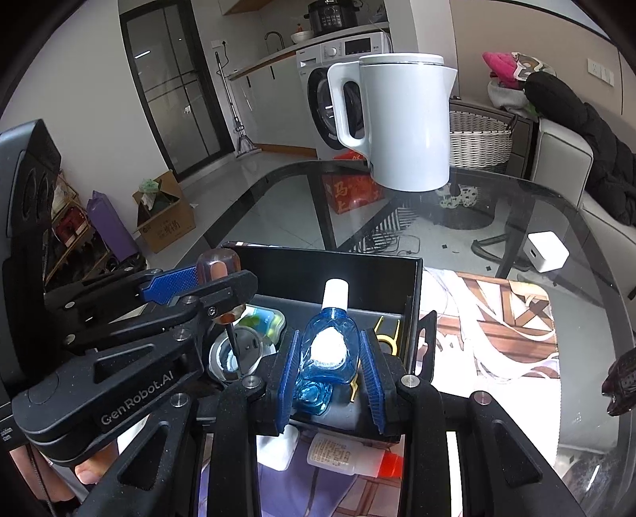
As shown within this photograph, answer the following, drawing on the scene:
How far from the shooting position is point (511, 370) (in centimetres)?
15.2

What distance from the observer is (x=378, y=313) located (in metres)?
0.215

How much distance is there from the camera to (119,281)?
0.344ft

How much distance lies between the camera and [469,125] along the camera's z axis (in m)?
0.805

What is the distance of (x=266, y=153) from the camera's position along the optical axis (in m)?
2.054

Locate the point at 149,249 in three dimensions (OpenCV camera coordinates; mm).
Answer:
(-1199, -175, 1293)

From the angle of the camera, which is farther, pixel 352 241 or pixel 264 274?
pixel 352 241

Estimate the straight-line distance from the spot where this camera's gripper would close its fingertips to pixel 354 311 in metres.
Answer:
0.094

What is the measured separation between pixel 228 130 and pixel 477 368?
2.612 meters

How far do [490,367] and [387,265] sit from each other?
4.91 inches

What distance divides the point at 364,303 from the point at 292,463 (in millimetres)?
147

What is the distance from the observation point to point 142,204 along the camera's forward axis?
3.425 ft

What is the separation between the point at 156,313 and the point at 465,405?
12.2 centimetres

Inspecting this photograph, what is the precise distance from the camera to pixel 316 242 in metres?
0.310

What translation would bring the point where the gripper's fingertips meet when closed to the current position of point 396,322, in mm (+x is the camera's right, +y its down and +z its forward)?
(57, 4, 76)

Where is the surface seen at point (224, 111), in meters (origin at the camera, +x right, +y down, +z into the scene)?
(-1.024, -1.606, 1.823)

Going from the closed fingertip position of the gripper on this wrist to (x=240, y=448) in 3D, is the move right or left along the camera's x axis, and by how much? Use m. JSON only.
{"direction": "left", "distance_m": 0.025}

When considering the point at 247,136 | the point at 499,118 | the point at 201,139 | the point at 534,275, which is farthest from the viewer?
the point at 247,136

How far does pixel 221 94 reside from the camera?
1692mm

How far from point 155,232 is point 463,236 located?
1489mm

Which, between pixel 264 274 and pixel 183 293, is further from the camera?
pixel 264 274

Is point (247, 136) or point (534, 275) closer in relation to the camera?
point (534, 275)

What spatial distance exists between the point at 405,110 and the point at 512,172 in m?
0.930

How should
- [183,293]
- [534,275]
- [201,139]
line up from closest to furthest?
[183,293] → [534,275] → [201,139]

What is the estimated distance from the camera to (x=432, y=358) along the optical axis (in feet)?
0.393

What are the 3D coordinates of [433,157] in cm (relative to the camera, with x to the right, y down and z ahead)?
(16.0, -18.2, 31.9)

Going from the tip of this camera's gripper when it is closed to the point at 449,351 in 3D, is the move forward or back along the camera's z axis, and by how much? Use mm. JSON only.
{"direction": "forward", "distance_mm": 51}
